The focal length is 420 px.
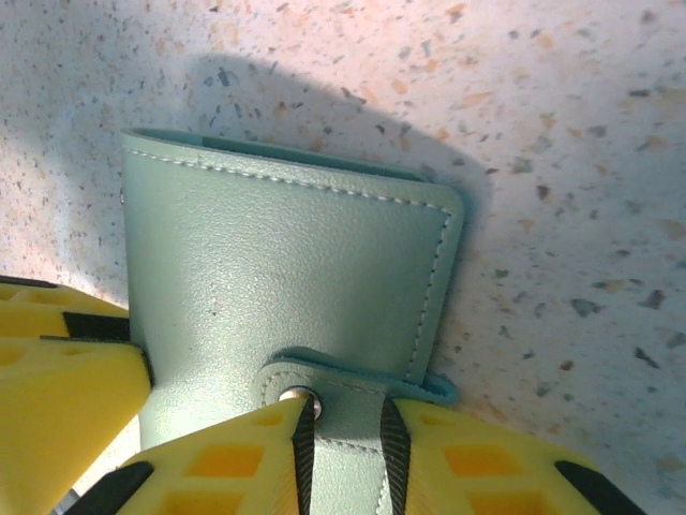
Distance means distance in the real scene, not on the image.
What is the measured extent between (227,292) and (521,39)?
73mm

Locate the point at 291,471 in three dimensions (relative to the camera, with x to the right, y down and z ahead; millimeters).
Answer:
(-8, 32, 64)

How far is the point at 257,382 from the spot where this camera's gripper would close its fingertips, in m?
0.022

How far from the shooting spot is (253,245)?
0.282 feet

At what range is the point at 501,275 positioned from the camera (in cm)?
7.9

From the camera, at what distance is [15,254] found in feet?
0.738

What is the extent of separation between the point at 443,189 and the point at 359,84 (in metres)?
0.029

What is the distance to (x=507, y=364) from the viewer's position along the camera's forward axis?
82 mm

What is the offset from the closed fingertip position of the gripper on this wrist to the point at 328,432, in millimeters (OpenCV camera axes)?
(-5, 4, 1)

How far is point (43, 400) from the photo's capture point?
8.2 centimetres

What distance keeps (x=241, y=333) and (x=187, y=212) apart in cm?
2.8

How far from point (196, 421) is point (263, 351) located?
0.031 m

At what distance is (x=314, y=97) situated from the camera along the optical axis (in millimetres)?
93

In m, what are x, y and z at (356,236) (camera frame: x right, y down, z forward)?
(0.002, -0.005, 0.080)

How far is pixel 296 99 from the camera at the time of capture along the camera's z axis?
0.096m

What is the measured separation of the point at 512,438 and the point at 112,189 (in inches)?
5.91

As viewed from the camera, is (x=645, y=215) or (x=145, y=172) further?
(x=145, y=172)

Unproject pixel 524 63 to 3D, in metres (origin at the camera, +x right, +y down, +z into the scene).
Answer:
(0.030, -0.033, 0.068)

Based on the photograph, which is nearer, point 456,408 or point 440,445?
point 440,445

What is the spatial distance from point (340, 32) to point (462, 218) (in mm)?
46

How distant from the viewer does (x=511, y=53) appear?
2.72 inches

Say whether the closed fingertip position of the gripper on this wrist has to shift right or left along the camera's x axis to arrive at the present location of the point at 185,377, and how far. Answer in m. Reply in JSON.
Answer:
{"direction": "left", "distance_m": 0.040}

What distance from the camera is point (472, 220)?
0.261 feet

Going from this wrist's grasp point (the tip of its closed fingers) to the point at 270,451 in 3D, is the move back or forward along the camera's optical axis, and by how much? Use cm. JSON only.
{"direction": "back", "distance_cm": 2.5}

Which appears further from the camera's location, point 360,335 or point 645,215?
point 360,335
